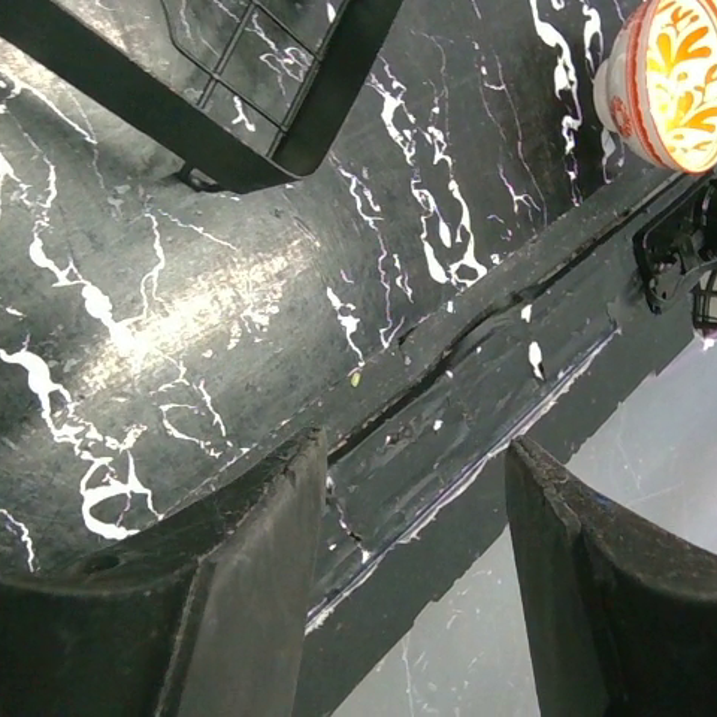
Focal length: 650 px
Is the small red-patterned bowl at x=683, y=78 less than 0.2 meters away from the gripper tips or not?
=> no
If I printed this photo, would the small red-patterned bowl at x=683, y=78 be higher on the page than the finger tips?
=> yes
